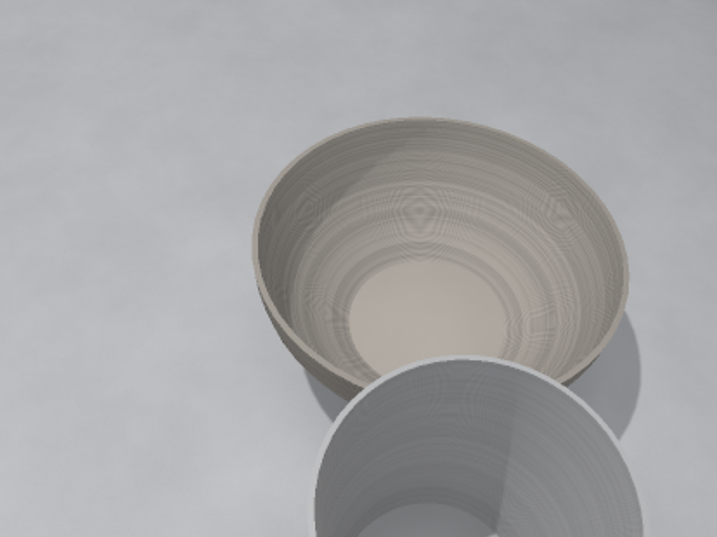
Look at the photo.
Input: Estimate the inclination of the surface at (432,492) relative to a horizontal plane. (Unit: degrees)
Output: 84
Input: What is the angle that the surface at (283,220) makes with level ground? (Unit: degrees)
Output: 74
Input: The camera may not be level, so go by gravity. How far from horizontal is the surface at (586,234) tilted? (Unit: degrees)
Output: 76
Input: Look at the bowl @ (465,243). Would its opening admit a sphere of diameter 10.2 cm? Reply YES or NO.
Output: YES
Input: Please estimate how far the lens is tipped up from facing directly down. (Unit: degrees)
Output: 39
